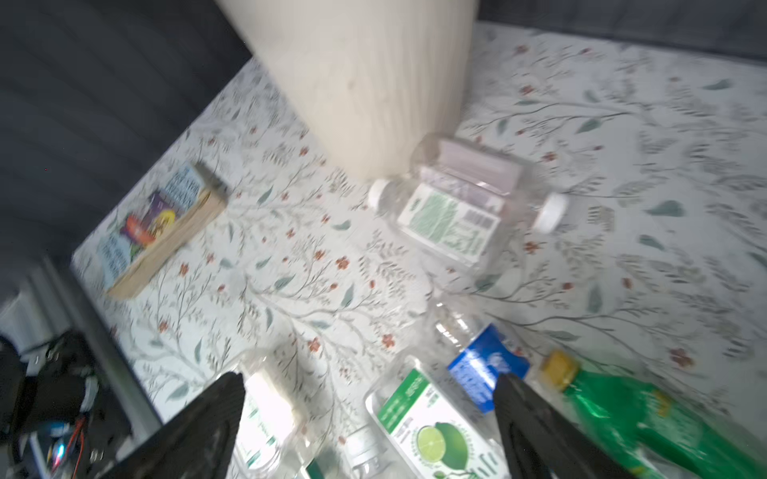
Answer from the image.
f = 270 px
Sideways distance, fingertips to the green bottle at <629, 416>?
8 inches right, approximately.
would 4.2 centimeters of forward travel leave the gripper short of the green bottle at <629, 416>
Yes
